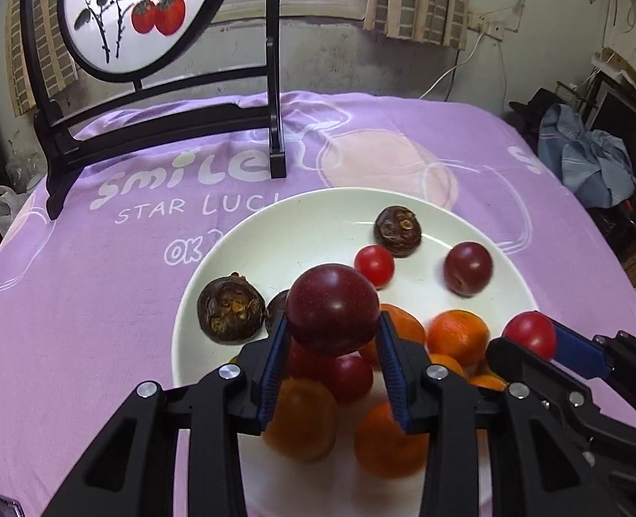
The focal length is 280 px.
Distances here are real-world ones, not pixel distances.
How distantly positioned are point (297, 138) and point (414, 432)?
0.354 meters

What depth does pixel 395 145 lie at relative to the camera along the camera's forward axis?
1.048 feet

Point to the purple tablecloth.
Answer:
(86, 315)

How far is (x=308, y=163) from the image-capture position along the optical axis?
311mm

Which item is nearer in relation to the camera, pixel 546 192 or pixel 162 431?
pixel 162 431

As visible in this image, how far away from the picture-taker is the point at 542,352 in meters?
0.090

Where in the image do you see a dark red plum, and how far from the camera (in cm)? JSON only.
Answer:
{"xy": [331, 306], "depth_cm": 9.8}

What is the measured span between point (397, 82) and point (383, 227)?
913 millimetres

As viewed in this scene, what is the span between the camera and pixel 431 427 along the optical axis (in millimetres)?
63

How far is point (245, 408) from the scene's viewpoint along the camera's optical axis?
69mm

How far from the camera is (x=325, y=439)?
0.106m

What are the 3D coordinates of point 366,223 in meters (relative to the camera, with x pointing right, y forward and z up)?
(0.041, 0.233, 0.029)

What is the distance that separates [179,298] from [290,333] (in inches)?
5.33

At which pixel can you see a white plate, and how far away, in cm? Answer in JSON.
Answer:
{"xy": [290, 233], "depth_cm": 22.1}

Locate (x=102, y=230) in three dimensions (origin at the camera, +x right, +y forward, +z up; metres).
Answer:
(-0.236, 0.237, 0.028)

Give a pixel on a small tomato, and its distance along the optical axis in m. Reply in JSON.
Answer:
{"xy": [373, 264], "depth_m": 0.193}

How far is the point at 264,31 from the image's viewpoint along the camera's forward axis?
0.654 m

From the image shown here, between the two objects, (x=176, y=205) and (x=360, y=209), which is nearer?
(x=360, y=209)

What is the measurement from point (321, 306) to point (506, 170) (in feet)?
1.189

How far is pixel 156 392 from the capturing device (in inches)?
2.59

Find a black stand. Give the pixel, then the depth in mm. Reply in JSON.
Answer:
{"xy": [163, 132], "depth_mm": 296}
